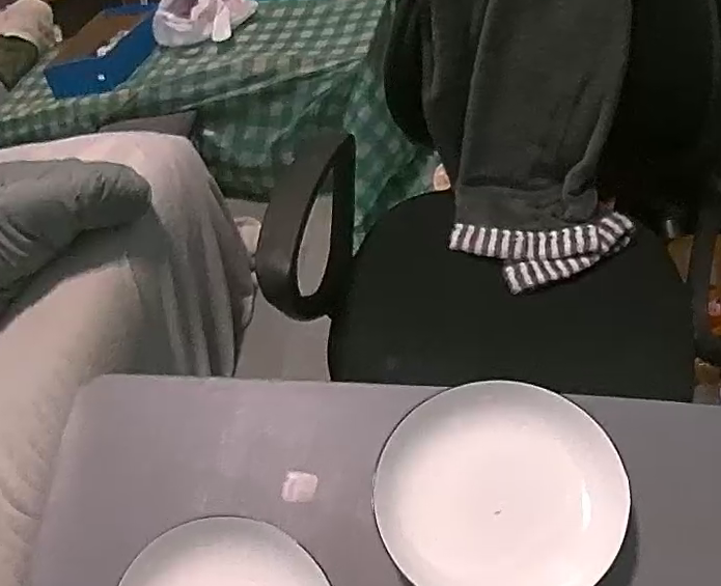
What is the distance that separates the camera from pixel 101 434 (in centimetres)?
49.8

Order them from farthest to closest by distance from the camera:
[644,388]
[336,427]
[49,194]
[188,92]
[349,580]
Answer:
[188,92]
[49,194]
[644,388]
[336,427]
[349,580]

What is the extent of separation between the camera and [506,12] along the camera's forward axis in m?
0.757

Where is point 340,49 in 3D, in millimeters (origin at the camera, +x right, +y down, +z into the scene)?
(-77, -599, 1489)

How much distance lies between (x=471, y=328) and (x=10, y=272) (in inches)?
28.21

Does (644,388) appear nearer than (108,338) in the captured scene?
Yes

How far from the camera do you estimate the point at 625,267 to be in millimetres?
832

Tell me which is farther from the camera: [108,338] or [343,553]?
[108,338]

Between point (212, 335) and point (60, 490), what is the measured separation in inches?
32.10

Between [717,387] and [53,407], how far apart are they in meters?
1.014

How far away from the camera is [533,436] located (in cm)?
43.2

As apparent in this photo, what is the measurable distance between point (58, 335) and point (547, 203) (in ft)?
2.448

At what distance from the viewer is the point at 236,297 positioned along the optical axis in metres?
1.403

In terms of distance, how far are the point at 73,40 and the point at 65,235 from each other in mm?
968

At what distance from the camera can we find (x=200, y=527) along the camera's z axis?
404mm

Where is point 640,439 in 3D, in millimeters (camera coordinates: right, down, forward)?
(211, 107, 439)

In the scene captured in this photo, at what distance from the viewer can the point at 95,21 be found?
1.637m

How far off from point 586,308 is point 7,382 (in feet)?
2.776

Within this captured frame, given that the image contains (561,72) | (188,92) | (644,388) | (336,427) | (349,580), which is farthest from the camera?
(188,92)

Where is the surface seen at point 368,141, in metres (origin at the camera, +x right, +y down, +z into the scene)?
(0.006, -0.362, 1.502)

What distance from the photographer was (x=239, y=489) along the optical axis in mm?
454

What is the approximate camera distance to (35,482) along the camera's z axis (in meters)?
0.786

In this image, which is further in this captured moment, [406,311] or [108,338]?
[108,338]
